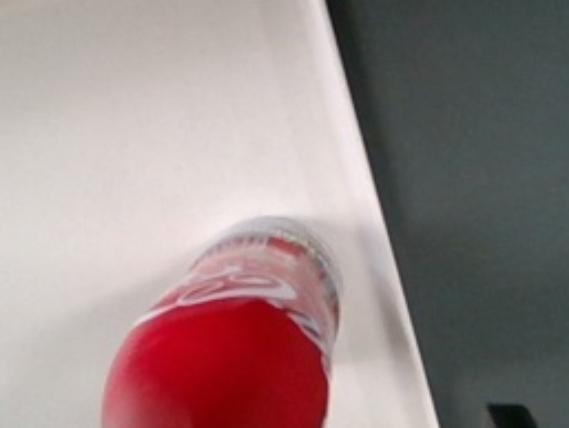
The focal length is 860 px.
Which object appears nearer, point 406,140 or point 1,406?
point 406,140

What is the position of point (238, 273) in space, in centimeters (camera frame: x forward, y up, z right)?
(22.2, -1.5, -1.2)

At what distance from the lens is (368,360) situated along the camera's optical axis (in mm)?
310

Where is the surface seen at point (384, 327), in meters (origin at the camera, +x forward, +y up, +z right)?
(0.308, -0.039, 0.035)

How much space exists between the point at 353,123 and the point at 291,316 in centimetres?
11.6

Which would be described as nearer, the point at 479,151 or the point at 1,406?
the point at 479,151

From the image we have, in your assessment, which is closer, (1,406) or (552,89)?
(552,89)

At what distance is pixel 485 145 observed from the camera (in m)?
0.298

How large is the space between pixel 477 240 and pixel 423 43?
7.2 centimetres

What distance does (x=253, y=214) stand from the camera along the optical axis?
30.5cm

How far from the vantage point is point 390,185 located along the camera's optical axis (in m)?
0.302

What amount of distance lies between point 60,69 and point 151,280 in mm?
83

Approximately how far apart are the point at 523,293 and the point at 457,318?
2.5 cm

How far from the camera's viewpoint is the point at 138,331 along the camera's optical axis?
0.652ft

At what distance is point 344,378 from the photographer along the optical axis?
311 millimetres

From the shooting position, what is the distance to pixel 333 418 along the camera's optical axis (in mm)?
314

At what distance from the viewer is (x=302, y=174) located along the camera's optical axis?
0.992 feet

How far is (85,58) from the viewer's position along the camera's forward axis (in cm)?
30.2

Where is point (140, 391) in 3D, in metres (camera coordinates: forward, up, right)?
(0.169, -0.034, -0.028)

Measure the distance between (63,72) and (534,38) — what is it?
0.548 feet

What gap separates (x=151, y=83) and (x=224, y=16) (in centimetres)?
3.5
